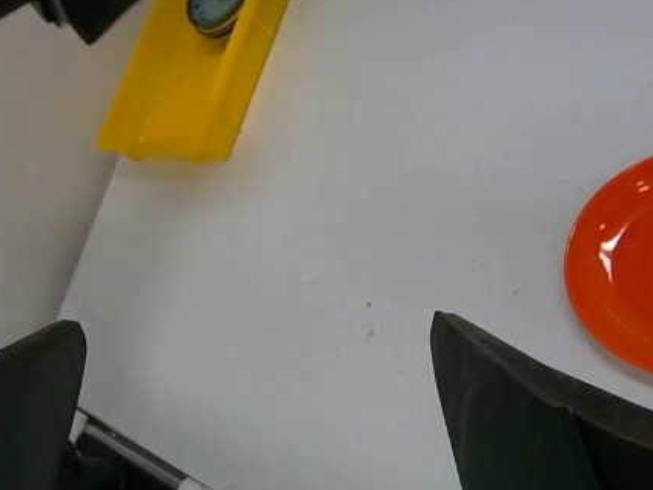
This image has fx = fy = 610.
Checking the spot at x=527, y=472 against the spot at x=391, y=151, the farther from the camera turns out to be the spot at x=391, y=151.
Checking the spot at x=500, y=288 against the spot at x=117, y=180, the farther from the camera turns out to be the spot at x=117, y=180.
Checking the spot at x=530, y=25 against the spot at x=593, y=437, the farther from the camera turns out to be the spot at x=530, y=25.
The depth of the spot at x=458, y=36 is 57.8 cm.
The distance of the spot at x=530, y=25 from the spot at x=527, y=472 is about 51.2 cm.
